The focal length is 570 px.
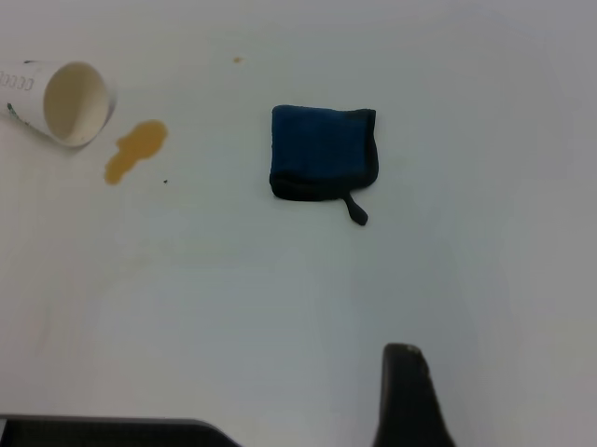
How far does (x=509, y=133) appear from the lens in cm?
60.7

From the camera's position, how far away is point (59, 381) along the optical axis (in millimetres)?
487

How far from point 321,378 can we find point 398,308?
0.308 ft

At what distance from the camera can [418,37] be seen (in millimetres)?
695

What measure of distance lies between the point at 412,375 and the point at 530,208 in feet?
1.62

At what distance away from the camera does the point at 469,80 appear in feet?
2.14

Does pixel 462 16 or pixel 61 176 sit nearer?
pixel 61 176

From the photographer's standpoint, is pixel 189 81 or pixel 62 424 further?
pixel 189 81

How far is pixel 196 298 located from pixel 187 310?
14 millimetres

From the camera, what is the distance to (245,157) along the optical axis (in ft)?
1.99

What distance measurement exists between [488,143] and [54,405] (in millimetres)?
485

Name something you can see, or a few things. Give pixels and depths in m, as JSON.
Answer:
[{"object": "rag", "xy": [322, 154], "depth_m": 0.585}]

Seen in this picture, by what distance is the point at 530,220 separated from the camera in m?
0.55

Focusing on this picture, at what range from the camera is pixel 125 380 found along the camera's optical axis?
484 millimetres

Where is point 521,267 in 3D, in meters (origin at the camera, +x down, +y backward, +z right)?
(0.036, -0.523, 0.209)

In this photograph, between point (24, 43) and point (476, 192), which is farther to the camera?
point (24, 43)

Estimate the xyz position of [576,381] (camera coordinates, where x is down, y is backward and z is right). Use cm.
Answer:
(12.5, -46.6, 23.1)

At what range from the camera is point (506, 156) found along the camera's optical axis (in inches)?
23.28
